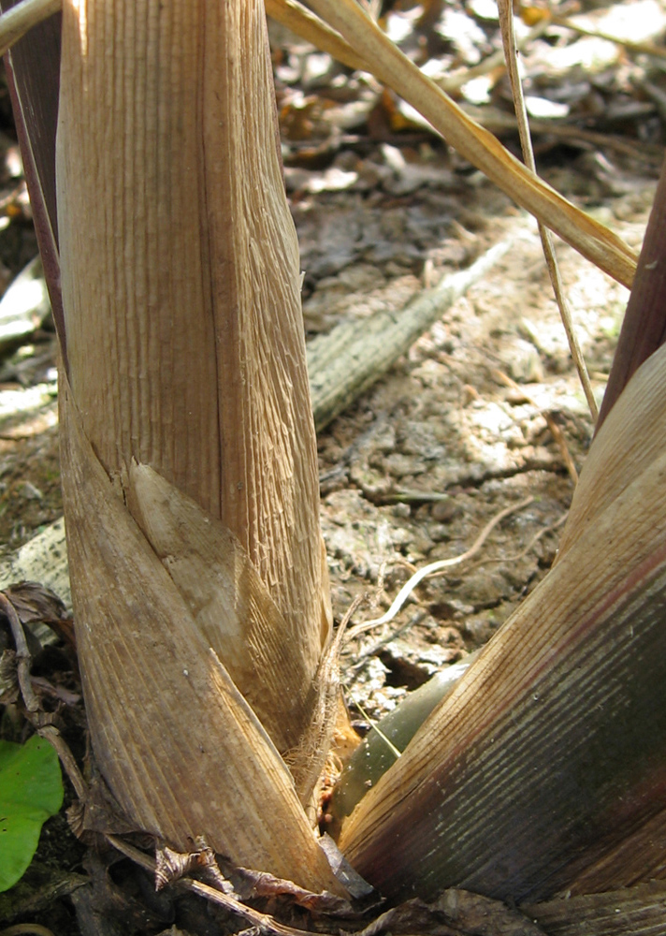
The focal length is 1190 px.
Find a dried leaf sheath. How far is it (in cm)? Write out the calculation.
Position in the image: (168, 693)
Edge pixels: (64, 374), (311, 887)
Span in pixels = √((311 − 64)² + (887 − 374)²) = 569 px
Real span ≈ 9.7 cm
Distance = focal length × real span / span in pixels = 1190 × 9.7 / 569 = 20.3 cm
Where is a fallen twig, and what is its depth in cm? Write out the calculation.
Position in the image: (435, 570)
Edge pixels: (349, 639), (532, 497)
Span in pixels = √((532 − 349)² + (639 − 497)²) = 232 px
Real span ≈ 5.4 cm
Distance = focal length × real span / span in pixels = 1190 × 5.4 / 232 = 27.7 cm
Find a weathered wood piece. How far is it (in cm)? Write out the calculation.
Position in the image: (379, 342)
Edge pixels: (311, 392), (510, 242)
Span in pixels = √((510 − 311)² + (392 − 242)²) = 249 px
Real span ≈ 7.1 cm
Distance = focal length × real span / span in pixels = 1190 × 7.1 / 249 = 33.9 cm
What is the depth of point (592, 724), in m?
0.19
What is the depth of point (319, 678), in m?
0.23
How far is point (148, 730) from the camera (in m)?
0.20
